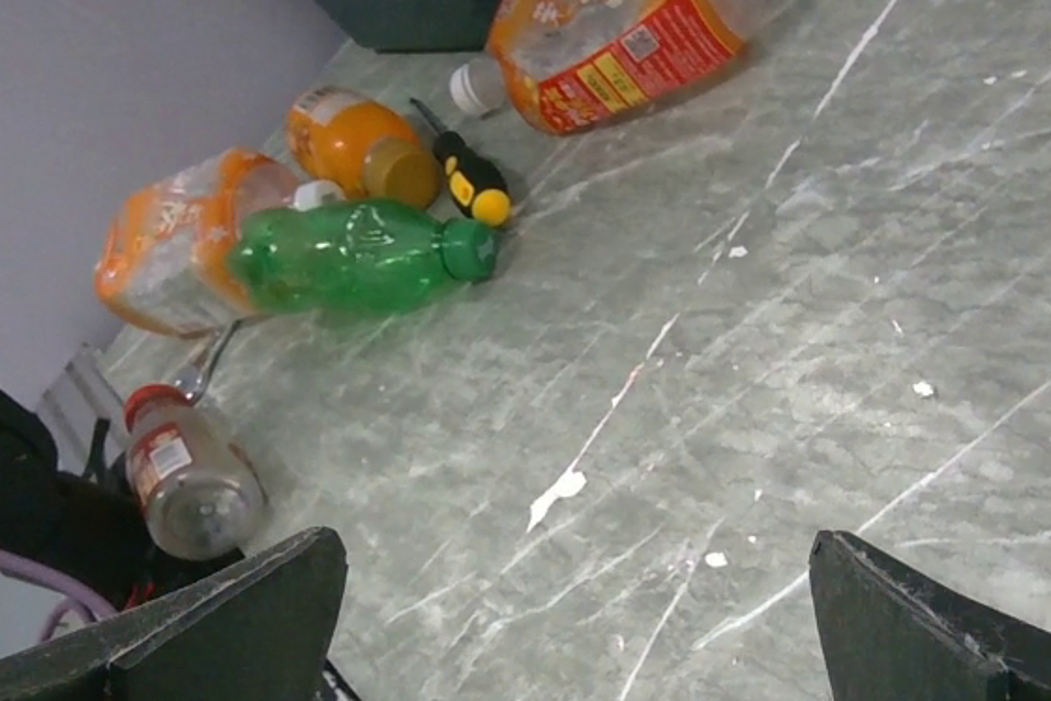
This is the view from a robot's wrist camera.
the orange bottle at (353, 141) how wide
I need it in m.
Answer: approximately 0.056 m
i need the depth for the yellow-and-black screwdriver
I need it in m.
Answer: approximately 0.442 m
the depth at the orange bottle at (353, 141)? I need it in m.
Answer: approximately 0.492 m
